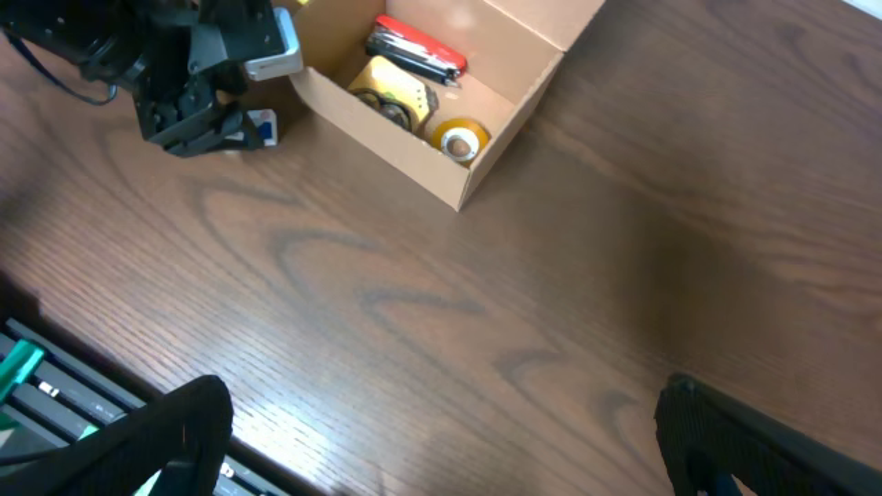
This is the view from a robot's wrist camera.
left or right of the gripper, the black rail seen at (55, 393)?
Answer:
left
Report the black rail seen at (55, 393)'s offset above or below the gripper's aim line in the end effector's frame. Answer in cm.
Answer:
down by 18.4 cm
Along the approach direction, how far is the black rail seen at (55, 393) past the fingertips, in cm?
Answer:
20.0 cm
